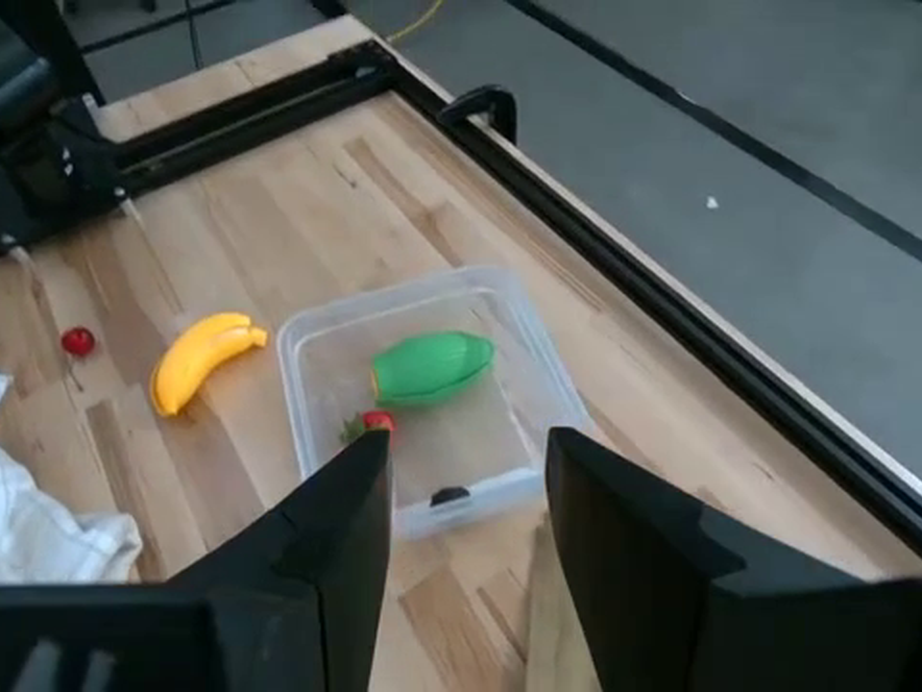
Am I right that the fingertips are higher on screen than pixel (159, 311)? no
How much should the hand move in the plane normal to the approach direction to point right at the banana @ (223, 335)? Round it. left: 16 cm; down: 10 cm
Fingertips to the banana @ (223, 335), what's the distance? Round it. around 40 cm
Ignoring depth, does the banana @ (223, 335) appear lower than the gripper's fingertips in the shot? no
